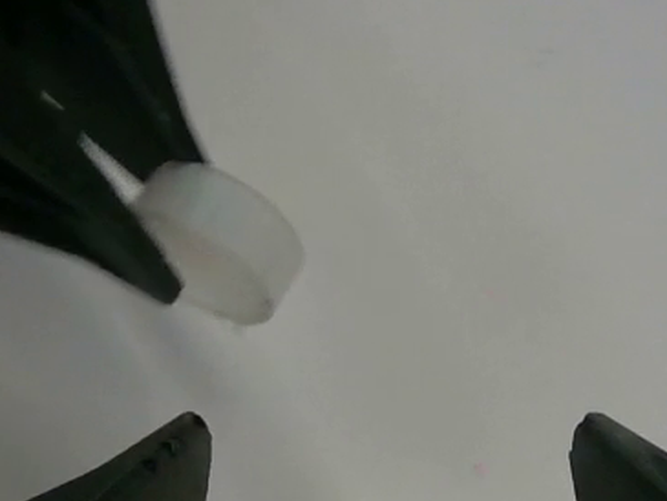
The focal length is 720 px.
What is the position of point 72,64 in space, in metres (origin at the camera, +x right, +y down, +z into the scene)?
(-0.069, -0.049, 0.202)

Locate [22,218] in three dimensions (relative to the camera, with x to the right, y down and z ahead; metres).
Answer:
(-0.086, -0.008, 0.209)

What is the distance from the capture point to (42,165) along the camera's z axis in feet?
0.569

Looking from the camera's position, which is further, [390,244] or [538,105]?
[538,105]

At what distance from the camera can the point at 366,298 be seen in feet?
1.447

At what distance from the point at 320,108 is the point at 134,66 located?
31.3 centimetres

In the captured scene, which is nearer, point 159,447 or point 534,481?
point 159,447

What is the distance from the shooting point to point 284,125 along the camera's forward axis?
0.489m

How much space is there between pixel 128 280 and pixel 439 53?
14.56 inches

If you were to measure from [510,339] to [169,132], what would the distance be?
293 millimetres

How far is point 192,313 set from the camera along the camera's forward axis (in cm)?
43.0

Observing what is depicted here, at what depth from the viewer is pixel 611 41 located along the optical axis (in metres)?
0.541

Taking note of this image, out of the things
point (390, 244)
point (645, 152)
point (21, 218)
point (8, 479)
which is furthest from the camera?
point (645, 152)

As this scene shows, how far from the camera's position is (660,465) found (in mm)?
103

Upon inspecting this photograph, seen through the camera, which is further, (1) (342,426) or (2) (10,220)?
(1) (342,426)

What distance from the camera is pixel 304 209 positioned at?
0.464 m

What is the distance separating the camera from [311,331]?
0.430 metres

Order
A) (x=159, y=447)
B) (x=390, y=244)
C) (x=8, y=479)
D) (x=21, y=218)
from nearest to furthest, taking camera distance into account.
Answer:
(x=159, y=447), (x=21, y=218), (x=8, y=479), (x=390, y=244)

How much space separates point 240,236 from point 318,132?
30.4cm

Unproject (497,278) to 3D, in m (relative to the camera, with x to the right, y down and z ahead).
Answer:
(0.105, 0.018, 0.453)

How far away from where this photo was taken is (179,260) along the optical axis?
0.206 metres

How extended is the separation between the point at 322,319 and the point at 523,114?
210 mm

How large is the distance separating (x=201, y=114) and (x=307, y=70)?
7.9 cm
